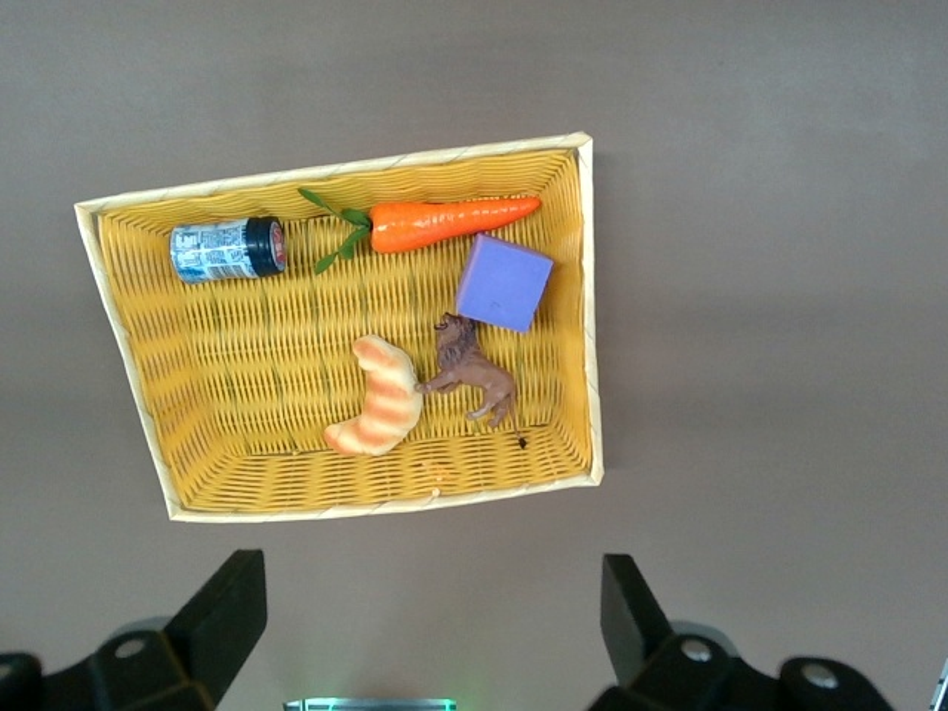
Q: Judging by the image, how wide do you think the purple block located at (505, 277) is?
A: Looks like 6.3 cm.
